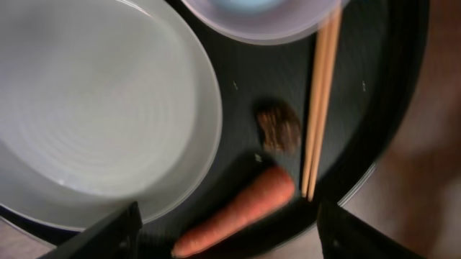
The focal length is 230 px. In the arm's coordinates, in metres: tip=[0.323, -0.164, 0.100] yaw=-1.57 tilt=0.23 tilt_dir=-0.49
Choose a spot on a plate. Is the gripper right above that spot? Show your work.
Plate: at (111, 114)
Spot straight below the gripper: (216, 140)
Error right in the image ≈ -0.078 m
Error up in the image ≈ 0.024 m
Image right, in the arm's axes = (cos(yaw), sin(yaw)) = (cos(-1.57), sin(-1.57)) = (0.001, -1.000)
Image up, in the arm's axes = (-sin(yaw), cos(yaw)) = (1.000, 0.001)
Move = error right · image right + error up · image up = -0.078 · (0.001, -1.000) + 0.024 · (1.000, 0.001) = (0.024, 0.078) m
Goal = tip + move = (0.323, -0.164) + (0.024, 0.078) = (0.347, -0.086) m
Length of the move = √(0.024² + 0.078²) = 0.082 m
Lined up (within 0.02 m)? 0.082 ≥ 0.02, so no
